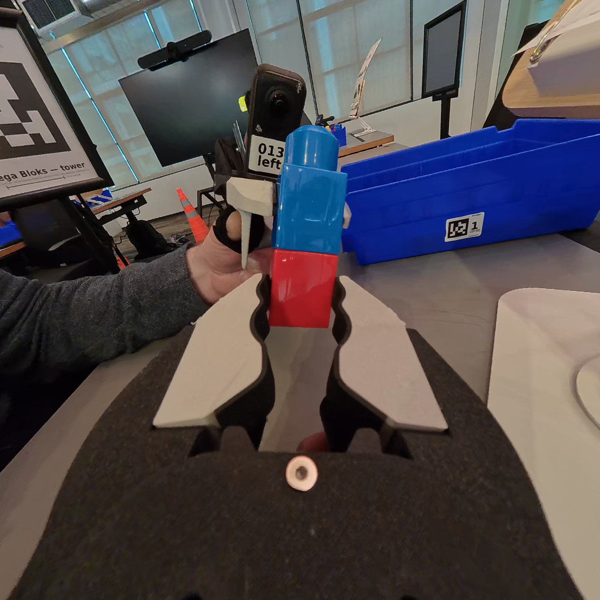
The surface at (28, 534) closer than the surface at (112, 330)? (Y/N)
Y
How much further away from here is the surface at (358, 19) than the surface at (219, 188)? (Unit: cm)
344.6
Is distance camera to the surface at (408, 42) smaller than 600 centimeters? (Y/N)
Y
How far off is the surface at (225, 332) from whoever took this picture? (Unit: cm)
8.8
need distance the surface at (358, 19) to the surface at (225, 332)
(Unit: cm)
544.5
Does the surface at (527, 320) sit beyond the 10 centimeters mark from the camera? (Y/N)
Y
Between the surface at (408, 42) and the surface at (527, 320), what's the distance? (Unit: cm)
540.8
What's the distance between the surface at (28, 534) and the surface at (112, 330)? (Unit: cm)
17.3
